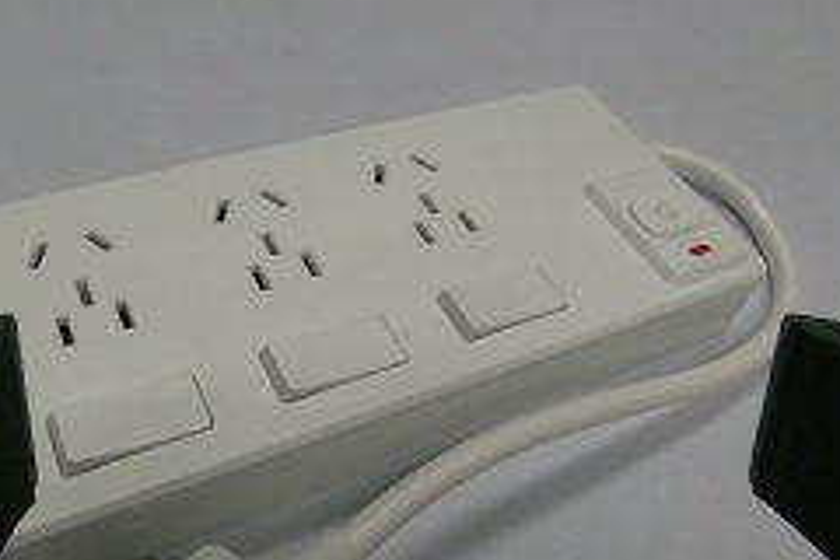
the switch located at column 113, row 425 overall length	2.9 centimeters
